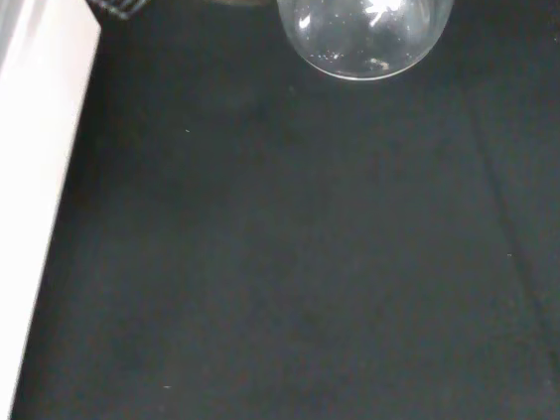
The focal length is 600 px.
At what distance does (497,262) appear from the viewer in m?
0.28

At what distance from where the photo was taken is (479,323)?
0.876ft

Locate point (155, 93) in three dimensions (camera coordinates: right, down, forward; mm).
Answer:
(-68, -64, 335)

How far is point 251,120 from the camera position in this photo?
1.058 feet

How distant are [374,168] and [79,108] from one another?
155 millimetres

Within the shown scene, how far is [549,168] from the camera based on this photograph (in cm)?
29.5

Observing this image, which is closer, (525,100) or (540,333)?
(540,333)

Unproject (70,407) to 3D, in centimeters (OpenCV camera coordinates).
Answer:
(-9.1, 8.6, 26.9)

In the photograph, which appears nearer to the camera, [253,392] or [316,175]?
[253,392]

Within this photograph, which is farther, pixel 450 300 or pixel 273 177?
pixel 273 177

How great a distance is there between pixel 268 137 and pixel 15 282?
0.14 m

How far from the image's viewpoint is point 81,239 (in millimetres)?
302

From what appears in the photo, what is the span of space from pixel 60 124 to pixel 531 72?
0.793 feet

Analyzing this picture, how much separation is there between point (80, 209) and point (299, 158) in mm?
113

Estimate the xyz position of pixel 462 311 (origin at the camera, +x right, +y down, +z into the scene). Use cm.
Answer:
(8.1, 4.5, 27.0)

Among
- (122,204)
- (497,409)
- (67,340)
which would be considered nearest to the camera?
(497,409)

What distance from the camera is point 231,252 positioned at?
0.959 ft

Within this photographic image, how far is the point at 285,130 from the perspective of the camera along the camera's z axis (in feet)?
1.04

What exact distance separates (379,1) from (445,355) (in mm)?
200

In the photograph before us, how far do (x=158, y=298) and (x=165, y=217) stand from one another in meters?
0.04

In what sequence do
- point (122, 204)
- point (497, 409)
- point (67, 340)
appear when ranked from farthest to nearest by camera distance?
point (122, 204) > point (67, 340) > point (497, 409)

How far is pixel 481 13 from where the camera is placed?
0.34 m

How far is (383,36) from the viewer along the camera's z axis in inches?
13.24
